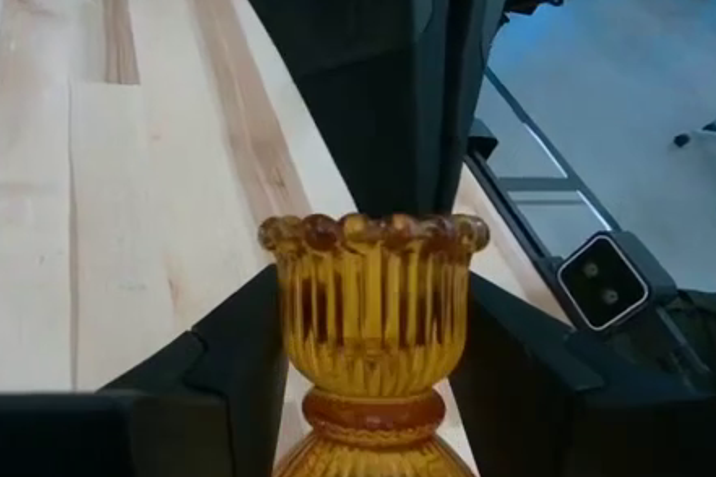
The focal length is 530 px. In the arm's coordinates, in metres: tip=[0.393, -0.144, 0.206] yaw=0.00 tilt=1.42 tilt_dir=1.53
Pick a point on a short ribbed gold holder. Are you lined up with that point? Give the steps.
Short ribbed gold holder: pixel (374, 273)
Where the gripper would land if it went straight down: (367, 292)
Gap right in the picture ~ -0.006 m
Gap up in the picture ~ -0.020 m (measured parallel to the ground, though from here the point appears above the landing spot)
Picture right, in the arm's axes = (cos(yaw), sin(yaw)) = (cos(0.00), sin(0.00)) = (1.000, 0.000)
Picture up, in the arm's axes = (-sin(yaw), cos(yaw)) = (0.000, 1.000)
Move = gap right * picture right + gap up * picture up = -0.006 * (1.000, 0.000) + (-0.020) * (0.000, 1.000) = (-0.006, -0.020) m
Target = tip + move = (0.393, -0.144) + (-0.006, -0.020) = (0.387, -0.164) m
Length of the move = sqrt((-0.006)**2 + (-0.020)**2) = 0.021 m
Lined up (within 0.02 m)? 0.021 >= 0.02, so no
